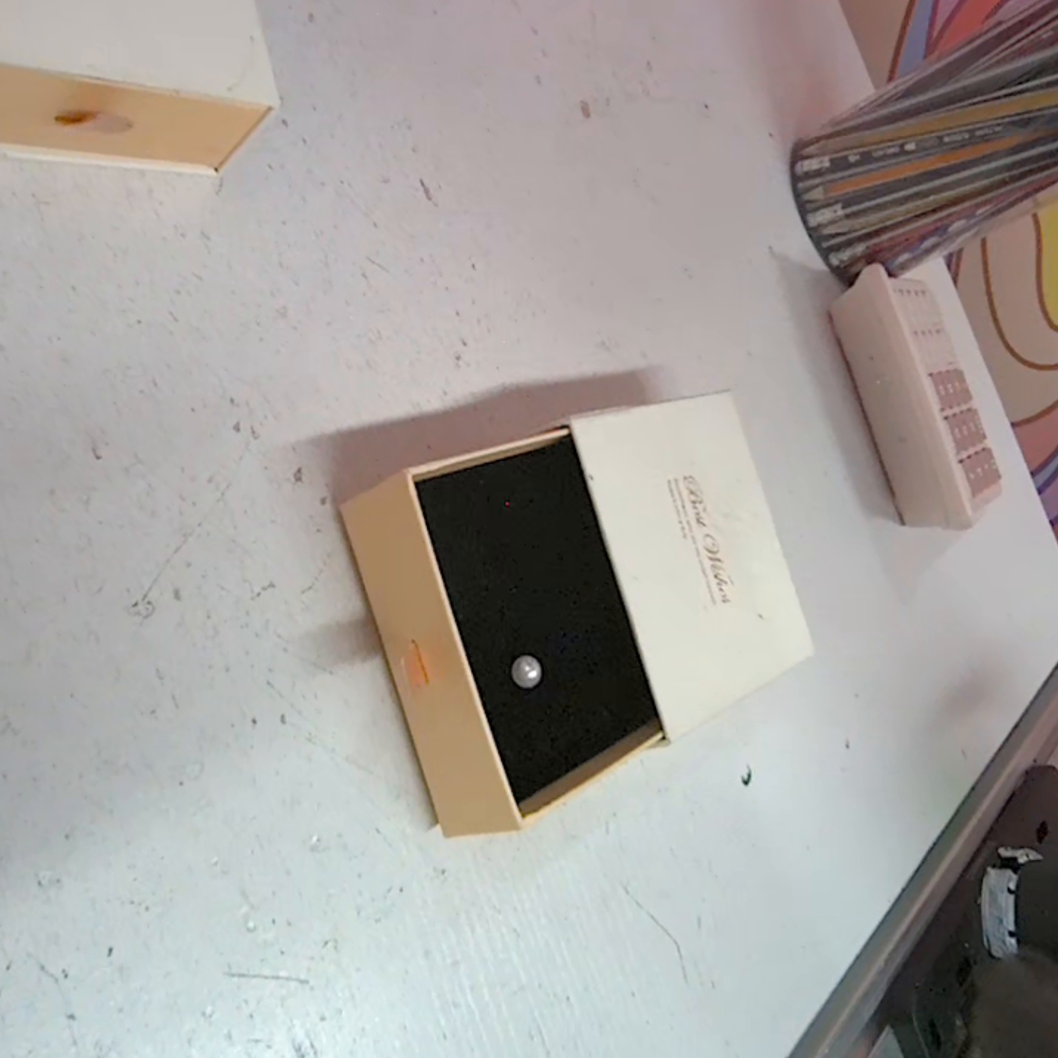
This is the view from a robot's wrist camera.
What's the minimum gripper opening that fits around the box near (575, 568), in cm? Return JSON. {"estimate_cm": 8.8}
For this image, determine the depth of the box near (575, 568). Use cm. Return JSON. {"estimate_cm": 28.2}
